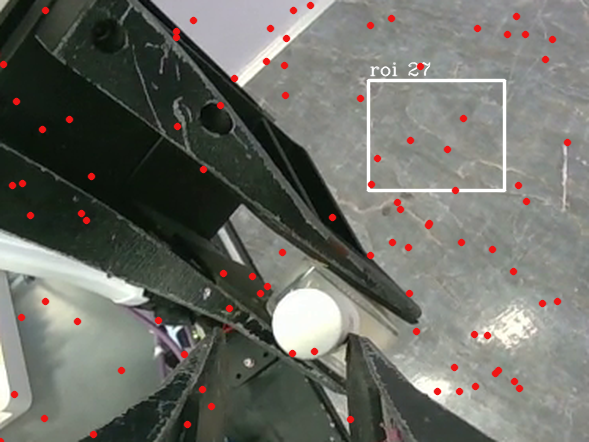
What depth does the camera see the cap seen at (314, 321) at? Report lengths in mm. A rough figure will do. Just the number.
142
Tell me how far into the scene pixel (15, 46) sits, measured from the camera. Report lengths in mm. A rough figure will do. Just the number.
149
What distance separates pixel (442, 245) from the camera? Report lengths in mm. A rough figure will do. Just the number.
619
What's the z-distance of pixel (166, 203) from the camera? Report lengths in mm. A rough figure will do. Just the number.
203
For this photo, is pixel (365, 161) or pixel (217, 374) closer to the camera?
pixel (217, 374)
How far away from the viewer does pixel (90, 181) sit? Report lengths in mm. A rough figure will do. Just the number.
182
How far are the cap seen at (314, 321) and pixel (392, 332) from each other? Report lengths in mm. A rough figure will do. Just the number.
41
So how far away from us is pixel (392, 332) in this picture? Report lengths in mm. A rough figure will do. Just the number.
174
